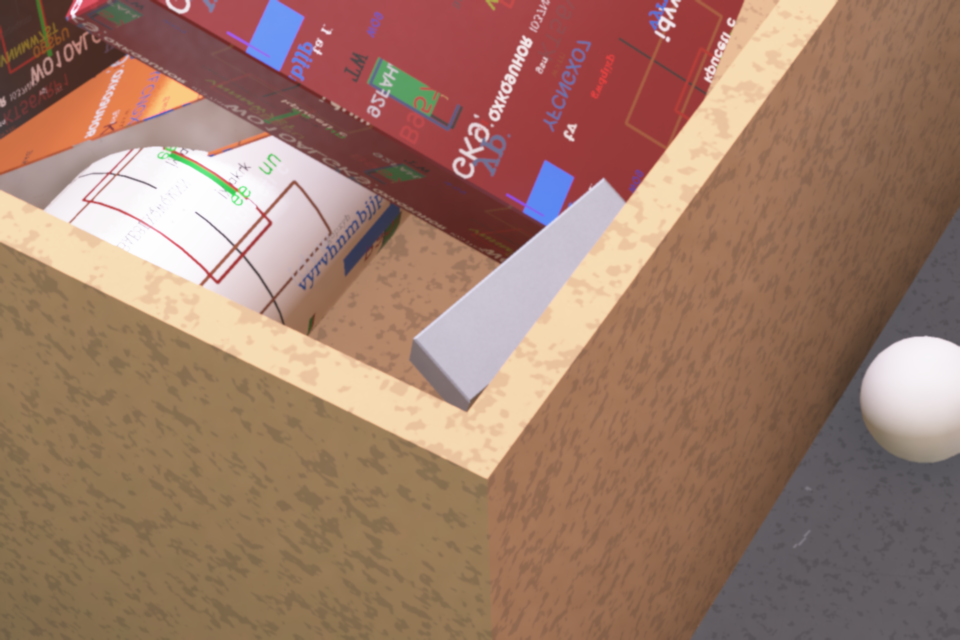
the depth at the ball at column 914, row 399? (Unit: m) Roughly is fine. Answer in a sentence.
The distance from the camera to the ball at column 914, row 399 is 0.64 m.
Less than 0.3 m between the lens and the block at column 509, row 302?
no
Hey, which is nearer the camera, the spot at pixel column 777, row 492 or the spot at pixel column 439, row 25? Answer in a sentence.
In this photo, of the spot at pixel column 777, row 492 and the spot at pixel column 439, row 25, the one closer to the camera is the spot at pixel column 439, row 25.
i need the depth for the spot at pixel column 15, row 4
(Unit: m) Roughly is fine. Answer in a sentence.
The spot at pixel column 15, row 4 has a depth from the camera of 0.62 m.
